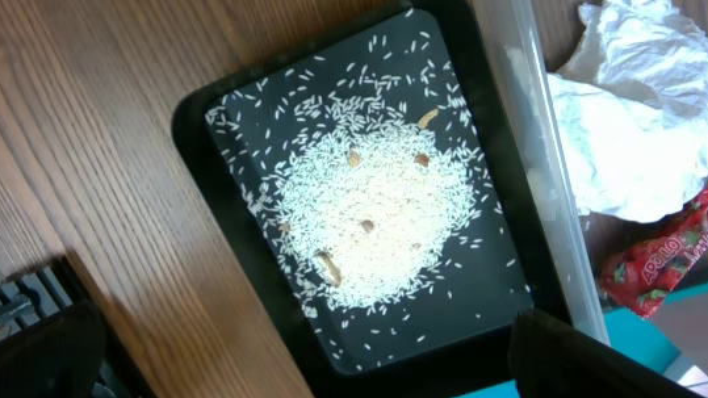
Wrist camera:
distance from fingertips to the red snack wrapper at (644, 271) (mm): 289
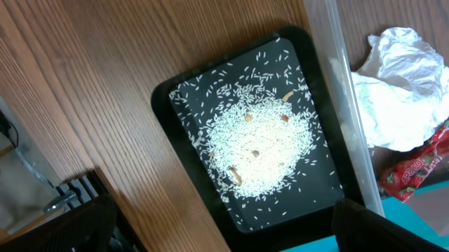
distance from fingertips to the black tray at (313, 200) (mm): 280
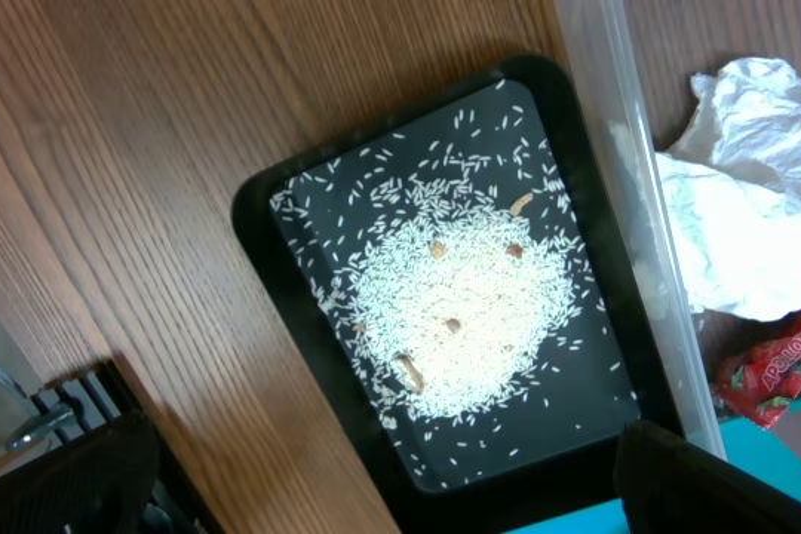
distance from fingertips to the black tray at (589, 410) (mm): 277
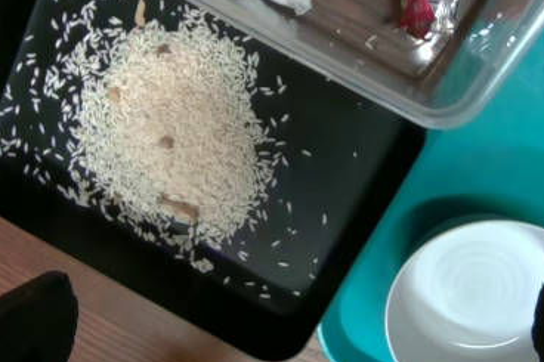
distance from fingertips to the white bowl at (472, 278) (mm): 241
